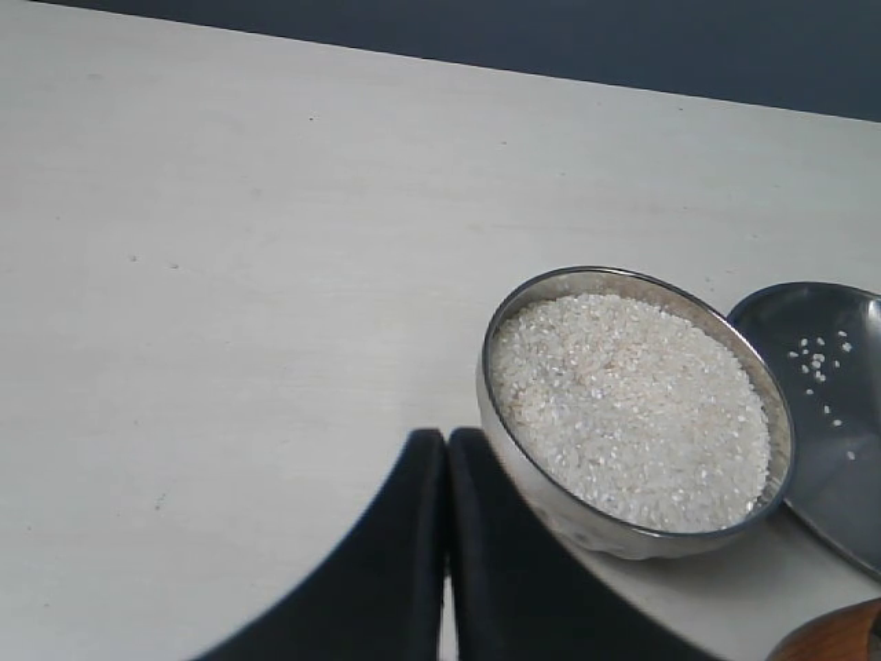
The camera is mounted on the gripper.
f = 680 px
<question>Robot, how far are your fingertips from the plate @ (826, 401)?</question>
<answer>0.338 m from the fingertips.</answer>
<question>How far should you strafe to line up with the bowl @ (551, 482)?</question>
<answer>Approximately 0.039 m to the right.</answer>
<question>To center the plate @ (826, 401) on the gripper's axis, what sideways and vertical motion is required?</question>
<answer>You'd move 0.214 m to the right and 0.115 m down.</answer>
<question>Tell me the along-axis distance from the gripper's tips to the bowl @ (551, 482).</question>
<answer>About 0.104 m, forward only.</answer>
